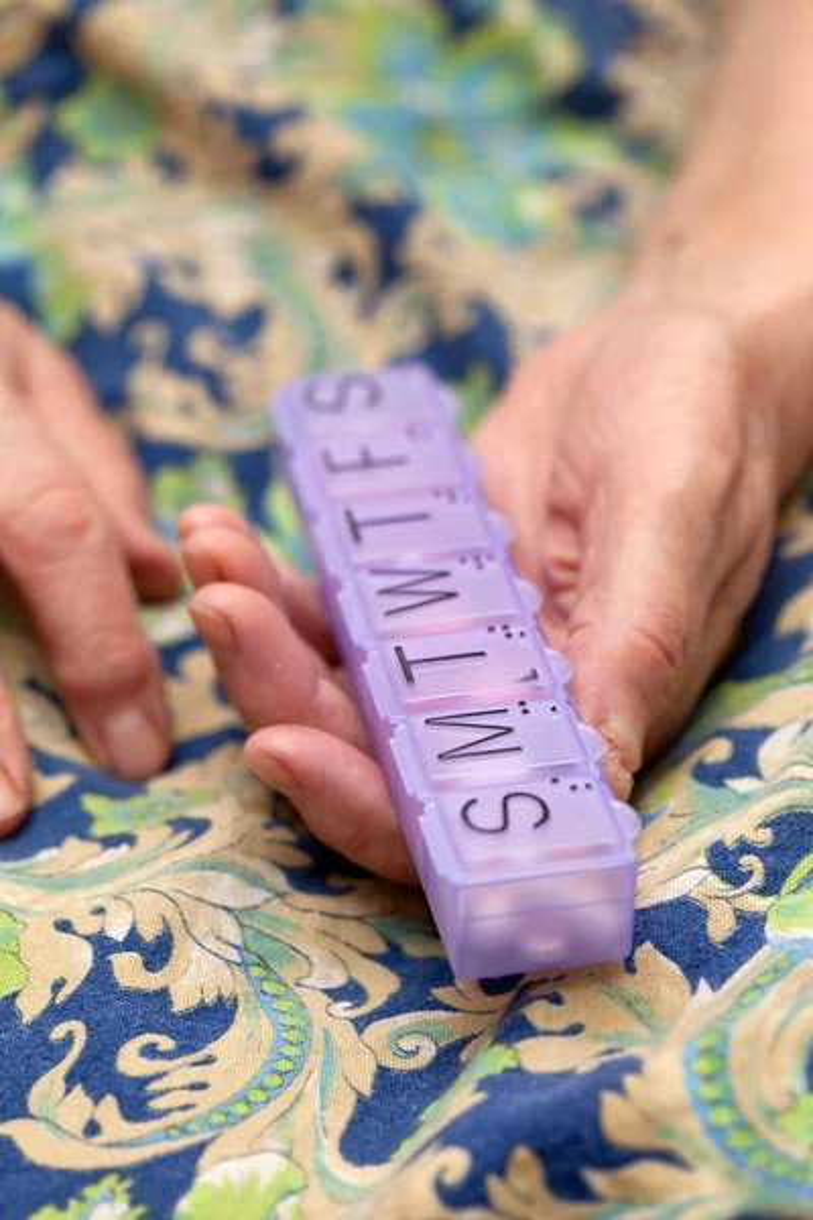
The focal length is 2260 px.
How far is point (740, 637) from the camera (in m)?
0.429
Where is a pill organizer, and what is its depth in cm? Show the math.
Position in the image: (456, 678)
Endpoints: (340, 373), (566, 964)
Size in pixels = √((566 − 340)² + (964 − 373)²) = 633 px
Actual size ≈ 10.5 cm
Depth = focal length × actual size / size in pixels = 2260 × 10.5 / 633 = 37.5 cm
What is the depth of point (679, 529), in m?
0.395
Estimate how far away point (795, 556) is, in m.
0.436
